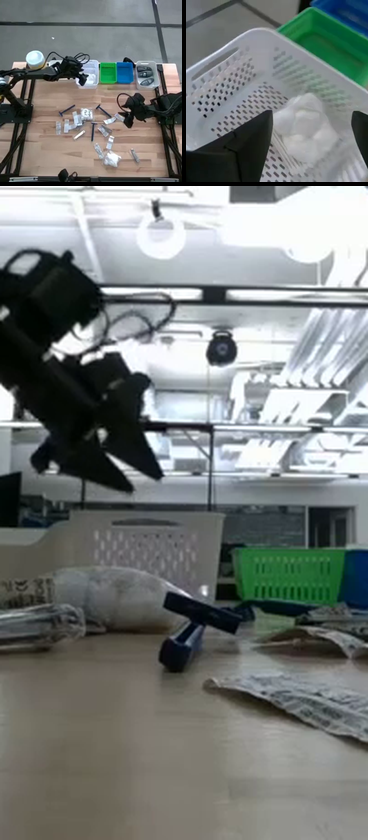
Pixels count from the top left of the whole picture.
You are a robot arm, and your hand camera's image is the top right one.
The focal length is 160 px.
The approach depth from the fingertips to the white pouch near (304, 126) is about 5.1 centimetres.
